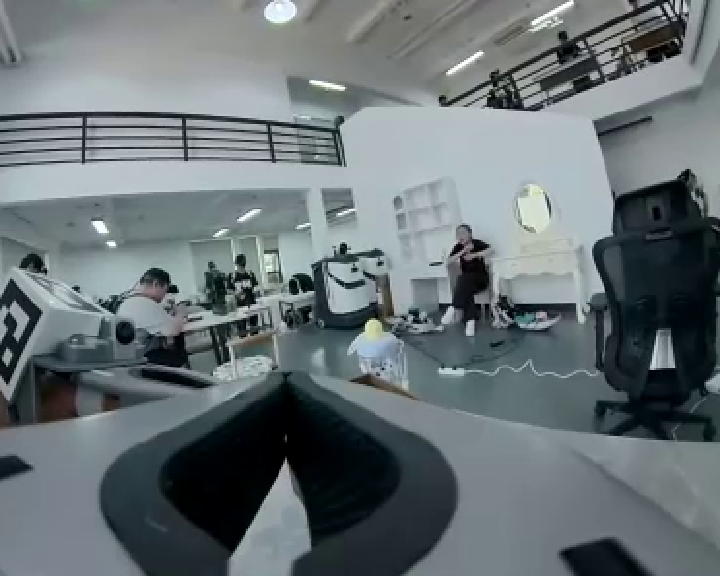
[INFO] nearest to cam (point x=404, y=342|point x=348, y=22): point x=404, y=342
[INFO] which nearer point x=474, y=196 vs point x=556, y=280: point x=556, y=280
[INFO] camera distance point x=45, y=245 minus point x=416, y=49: -2.2 metres
